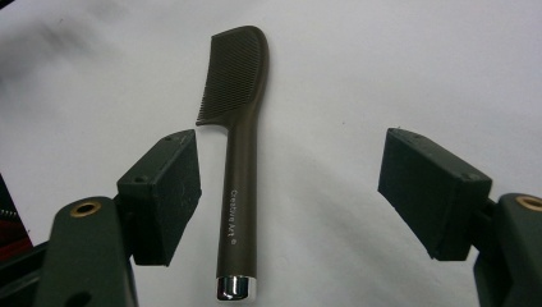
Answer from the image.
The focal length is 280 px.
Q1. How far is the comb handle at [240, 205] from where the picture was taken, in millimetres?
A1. 140 mm

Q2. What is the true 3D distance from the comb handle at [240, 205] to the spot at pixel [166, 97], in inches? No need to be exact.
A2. 5 in

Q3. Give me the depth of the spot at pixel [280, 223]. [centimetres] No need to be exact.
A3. 15 cm

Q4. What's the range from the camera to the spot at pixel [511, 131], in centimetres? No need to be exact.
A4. 14 cm

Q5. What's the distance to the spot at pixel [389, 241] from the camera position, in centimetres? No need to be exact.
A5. 13 cm

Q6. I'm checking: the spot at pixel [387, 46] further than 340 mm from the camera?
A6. No

